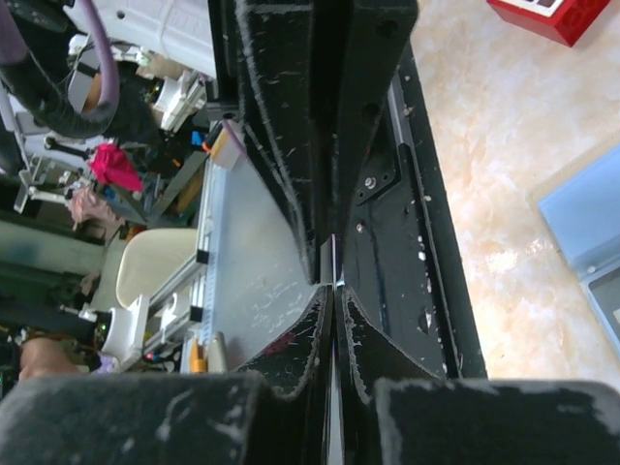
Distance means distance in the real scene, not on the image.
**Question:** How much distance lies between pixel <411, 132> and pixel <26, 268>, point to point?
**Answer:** 5365 millimeters

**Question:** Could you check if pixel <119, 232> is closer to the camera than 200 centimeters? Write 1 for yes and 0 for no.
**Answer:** 0

